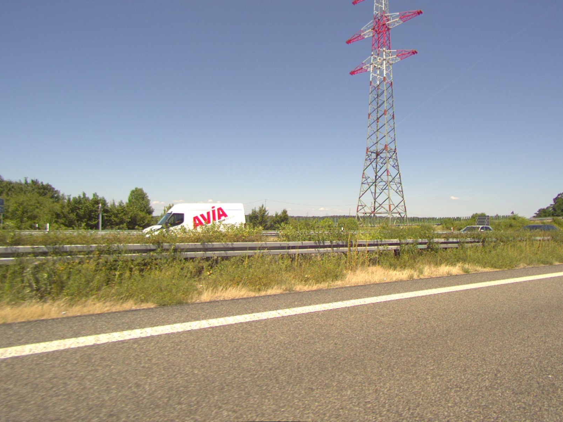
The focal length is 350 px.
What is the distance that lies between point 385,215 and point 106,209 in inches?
1809

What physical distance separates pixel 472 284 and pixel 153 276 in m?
6.64

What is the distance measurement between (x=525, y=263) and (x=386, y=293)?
761 centimetres

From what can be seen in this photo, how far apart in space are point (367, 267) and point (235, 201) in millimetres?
13343

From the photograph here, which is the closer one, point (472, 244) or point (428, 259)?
point (428, 259)

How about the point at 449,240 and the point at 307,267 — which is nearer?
the point at 307,267

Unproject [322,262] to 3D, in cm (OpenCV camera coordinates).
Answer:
(98, 119, 837)

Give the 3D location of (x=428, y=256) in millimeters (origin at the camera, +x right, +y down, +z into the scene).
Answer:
(4559, 1355, 10831)

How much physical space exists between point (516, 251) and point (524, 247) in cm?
60

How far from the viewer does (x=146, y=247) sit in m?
7.01

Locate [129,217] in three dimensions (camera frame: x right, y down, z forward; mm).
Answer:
(-18562, 798, 42052)

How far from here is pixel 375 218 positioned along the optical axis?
209ft

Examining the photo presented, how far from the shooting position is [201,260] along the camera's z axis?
782 cm

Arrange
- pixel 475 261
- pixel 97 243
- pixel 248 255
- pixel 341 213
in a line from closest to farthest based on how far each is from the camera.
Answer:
pixel 97 243 → pixel 248 255 → pixel 475 261 → pixel 341 213

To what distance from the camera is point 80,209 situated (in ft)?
125

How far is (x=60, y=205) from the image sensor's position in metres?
38.8

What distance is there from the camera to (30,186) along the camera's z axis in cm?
4367

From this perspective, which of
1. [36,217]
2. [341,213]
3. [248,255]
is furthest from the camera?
[341,213]

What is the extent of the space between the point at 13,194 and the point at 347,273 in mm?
41986

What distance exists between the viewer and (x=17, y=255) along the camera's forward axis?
589 centimetres

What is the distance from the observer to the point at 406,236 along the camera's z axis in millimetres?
11107

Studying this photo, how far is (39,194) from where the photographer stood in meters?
43.7
